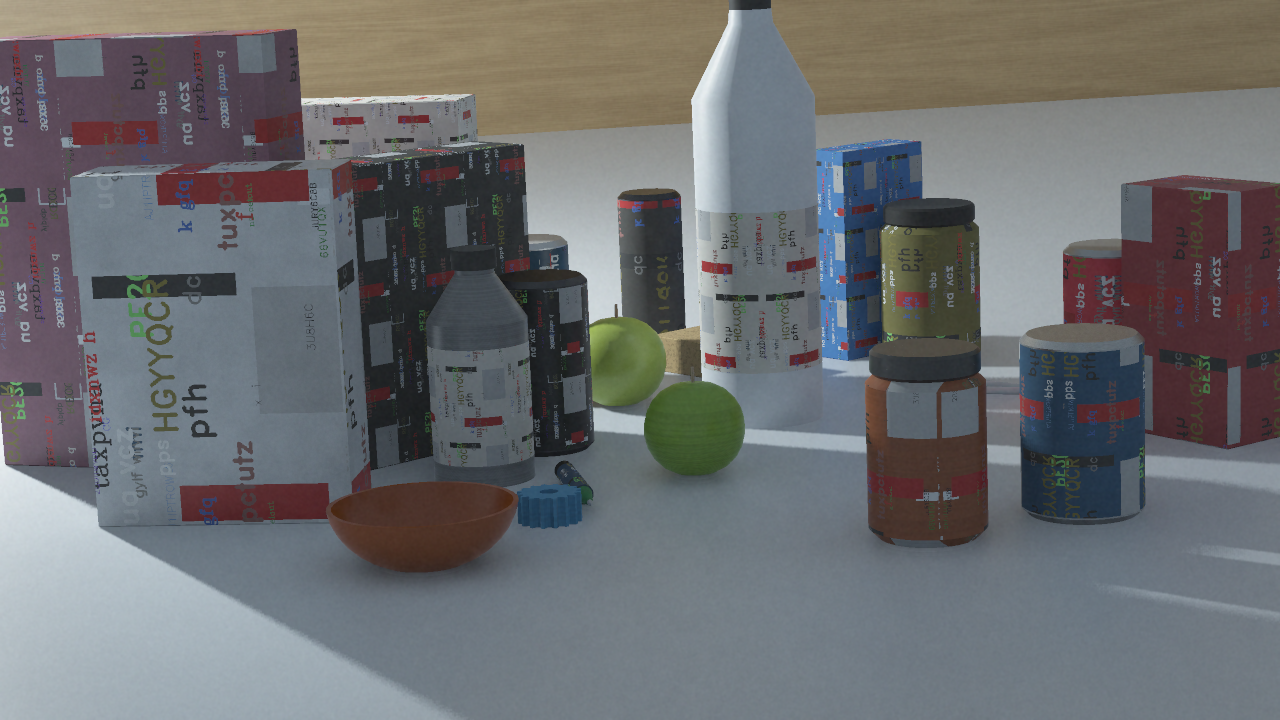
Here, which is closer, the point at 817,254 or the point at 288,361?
the point at 288,361

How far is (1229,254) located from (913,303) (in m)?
0.384

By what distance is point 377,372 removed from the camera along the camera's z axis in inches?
67.17

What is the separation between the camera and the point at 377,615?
136.4 cm

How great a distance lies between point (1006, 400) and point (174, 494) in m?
0.630

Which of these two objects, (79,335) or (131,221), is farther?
(79,335)

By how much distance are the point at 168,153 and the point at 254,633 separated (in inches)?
18.40

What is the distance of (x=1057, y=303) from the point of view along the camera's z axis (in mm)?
2263

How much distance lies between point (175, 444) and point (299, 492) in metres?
0.083

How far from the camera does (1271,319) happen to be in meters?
1.677

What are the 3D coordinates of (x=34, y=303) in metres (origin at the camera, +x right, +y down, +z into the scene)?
(-0.420, -0.039, 1.745)

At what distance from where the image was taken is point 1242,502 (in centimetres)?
152.8

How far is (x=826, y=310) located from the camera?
2.041 metres

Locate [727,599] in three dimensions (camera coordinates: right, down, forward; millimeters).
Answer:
(48, 130, 1366)

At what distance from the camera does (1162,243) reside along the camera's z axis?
1688mm

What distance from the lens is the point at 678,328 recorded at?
2.098 metres

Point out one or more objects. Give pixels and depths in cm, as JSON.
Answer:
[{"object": "bowl", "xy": [423, 511], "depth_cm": 151.3}, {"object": "can", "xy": [1082, 423], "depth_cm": 147.5}]

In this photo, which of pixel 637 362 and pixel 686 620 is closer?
pixel 686 620
